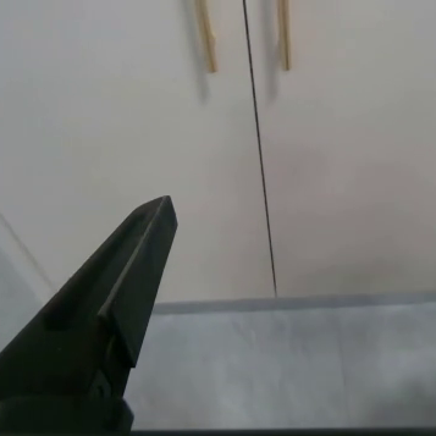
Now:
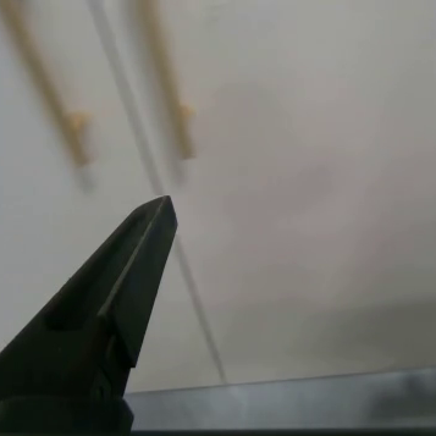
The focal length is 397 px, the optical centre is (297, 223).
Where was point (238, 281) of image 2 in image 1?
[306, 185]
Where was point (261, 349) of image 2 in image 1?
[313, 259]
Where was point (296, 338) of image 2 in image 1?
[342, 249]
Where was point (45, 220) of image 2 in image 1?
[174, 118]
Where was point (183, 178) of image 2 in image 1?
[281, 86]
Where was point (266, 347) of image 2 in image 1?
[317, 257]
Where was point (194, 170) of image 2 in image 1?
[290, 79]
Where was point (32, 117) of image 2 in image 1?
[187, 30]
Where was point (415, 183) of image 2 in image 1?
out of view
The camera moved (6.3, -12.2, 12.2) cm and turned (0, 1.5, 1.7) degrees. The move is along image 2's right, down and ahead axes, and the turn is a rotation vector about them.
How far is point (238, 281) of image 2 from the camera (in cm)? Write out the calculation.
In image 1: (306, 185)
Lens distortion: small
Corrected for the turn = (306, 185) rotated by (0, -1.5, -1.7) degrees = (294, 185)
Disparity in y = 185 − 281 = -96 px
Pixels from centre = 185 − 223 = -38 px
Depth = (focal length × move down − pixels from centre × move ahead) / disparity = (397 × (-12.2) − (-38) × 12.2) / (-96) = (-4843.4 − (-463.6)) / (-96) = -4379.8 / (-96) = 45.6 cm
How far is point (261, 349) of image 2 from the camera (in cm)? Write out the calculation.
In image 1: (313, 259)
Lens distortion: small
Corrected for the turn = (313, 259) rotated by (0, -1.5, -1.7) degrees = (304, 259)
Disparity in y = 259 − 349 = -90 px
Pixels from centre = 259 − 223 = 36 px
Depth = (focal length × move down − pixels from centre × move ahead) / disparity = (397 × (-12.2) − 36 × 12.2) / (-90) = (-4843.4 − 439.2) / (-90) = -5282.6 / (-90) = 58.7 cm
